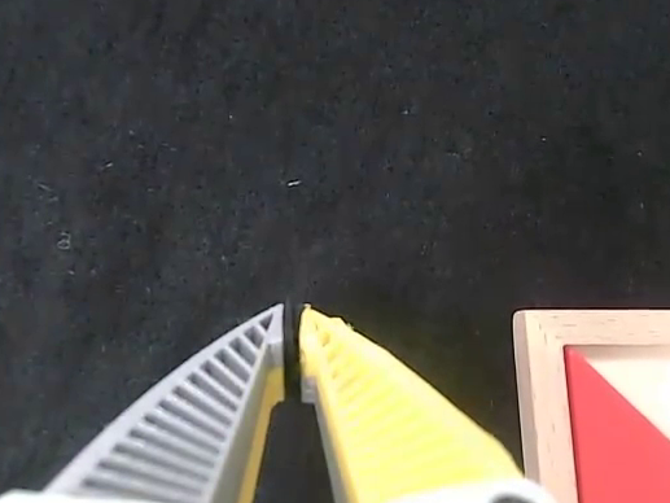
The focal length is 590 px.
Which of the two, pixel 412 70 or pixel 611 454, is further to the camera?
pixel 412 70

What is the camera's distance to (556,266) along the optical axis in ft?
0.583

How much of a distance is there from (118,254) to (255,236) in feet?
0.126

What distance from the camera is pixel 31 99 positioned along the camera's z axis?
6.72 inches

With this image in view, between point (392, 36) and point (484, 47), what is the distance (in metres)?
0.030

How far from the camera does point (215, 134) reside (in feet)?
0.573

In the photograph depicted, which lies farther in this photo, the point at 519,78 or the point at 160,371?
the point at 519,78

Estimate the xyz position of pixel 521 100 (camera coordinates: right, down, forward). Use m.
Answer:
(0.059, -0.048, 0.187)

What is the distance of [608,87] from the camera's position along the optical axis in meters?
0.191

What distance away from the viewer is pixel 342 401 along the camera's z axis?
4.23 inches

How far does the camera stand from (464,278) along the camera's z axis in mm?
174

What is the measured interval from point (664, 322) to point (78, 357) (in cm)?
16.3

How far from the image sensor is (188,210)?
16.9 cm

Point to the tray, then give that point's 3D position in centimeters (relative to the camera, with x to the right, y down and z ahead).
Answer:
(539, 383), at (5.5, 3.5, 16.0)

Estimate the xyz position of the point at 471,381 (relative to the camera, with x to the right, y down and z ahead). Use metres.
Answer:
(0.038, 0.037, 0.168)

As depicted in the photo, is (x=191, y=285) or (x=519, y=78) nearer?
(x=191, y=285)

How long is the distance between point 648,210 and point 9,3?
20.6 centimetres

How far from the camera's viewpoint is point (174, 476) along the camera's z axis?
86mm
